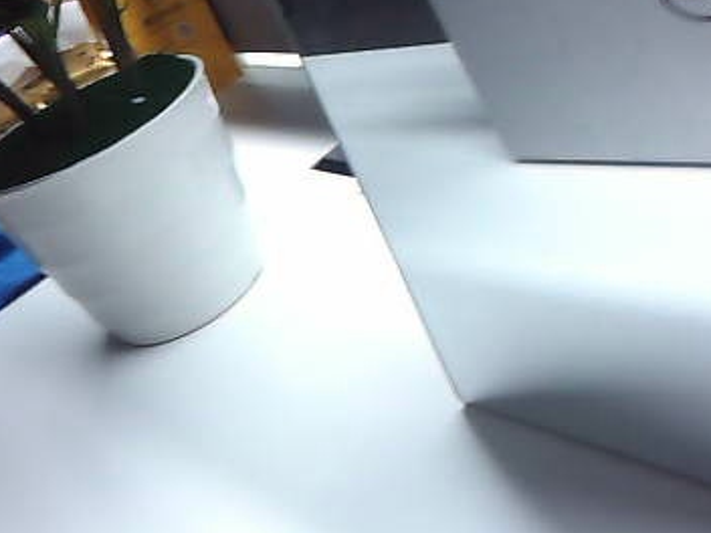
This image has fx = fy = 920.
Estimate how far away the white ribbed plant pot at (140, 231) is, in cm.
53.7
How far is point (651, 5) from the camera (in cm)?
22.3
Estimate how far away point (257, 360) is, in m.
0.522
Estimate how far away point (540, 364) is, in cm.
35.4
